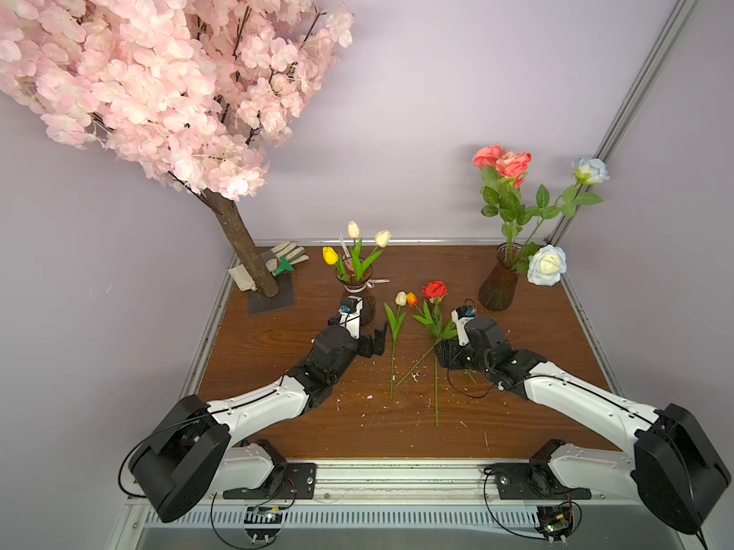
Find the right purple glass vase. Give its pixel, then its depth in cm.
(497, 290), 97.8 cm
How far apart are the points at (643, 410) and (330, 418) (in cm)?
64.8
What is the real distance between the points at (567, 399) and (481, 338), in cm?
18.0
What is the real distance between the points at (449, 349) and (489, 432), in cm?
25.1
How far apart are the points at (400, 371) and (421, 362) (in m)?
0.07
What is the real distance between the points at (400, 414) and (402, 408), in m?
0.02
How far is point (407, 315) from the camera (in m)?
1.03
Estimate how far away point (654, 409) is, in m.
0.45
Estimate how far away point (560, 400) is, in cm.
53.4
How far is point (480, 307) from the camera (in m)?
1.06
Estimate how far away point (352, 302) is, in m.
0.71
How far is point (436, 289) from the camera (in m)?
1.02
